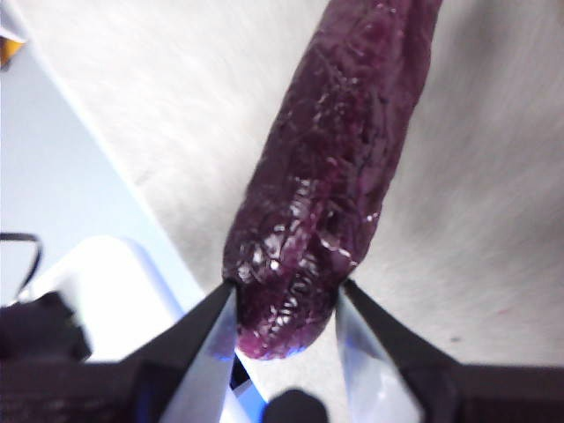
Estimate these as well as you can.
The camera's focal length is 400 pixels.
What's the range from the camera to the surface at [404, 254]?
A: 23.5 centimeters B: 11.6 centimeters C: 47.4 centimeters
A

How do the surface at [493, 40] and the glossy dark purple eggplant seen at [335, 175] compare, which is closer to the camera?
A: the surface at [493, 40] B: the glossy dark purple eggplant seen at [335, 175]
B

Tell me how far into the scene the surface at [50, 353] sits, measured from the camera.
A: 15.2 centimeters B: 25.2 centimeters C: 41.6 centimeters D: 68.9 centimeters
B

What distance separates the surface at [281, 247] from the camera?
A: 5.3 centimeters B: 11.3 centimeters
B

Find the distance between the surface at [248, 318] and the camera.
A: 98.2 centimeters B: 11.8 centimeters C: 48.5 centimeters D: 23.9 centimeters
B

